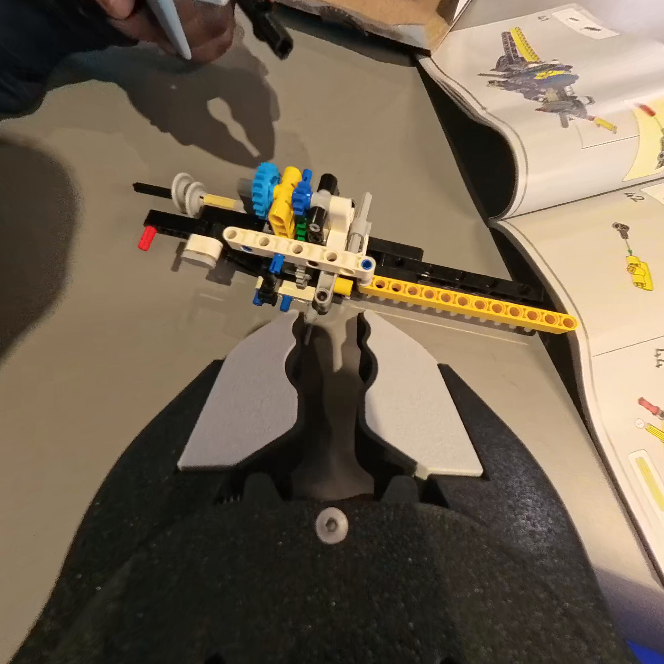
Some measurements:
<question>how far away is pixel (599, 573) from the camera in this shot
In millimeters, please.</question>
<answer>Looking through the camera, pixel (599, 573) is about 124 millimeters away.</answer>
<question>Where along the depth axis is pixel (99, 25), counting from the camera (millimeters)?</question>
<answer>The distance from the camera to pixel (99, 25) is 184 millimeters.</answer>
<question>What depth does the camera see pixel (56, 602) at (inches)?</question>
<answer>The estimated depth of pixel (56, 602) from the camera is 1.7 inches.</answer>
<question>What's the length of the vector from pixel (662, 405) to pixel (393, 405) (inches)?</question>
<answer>The actual distance between pixel (662, 405) and pixel (393, 405) is close to 6.2 inches.</answer>
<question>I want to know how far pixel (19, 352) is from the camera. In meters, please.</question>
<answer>In camera coordinates, pixel (19, 352) has a depth of 0.158 meters.</answer>
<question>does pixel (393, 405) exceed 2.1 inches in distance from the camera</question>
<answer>Yes</answer>
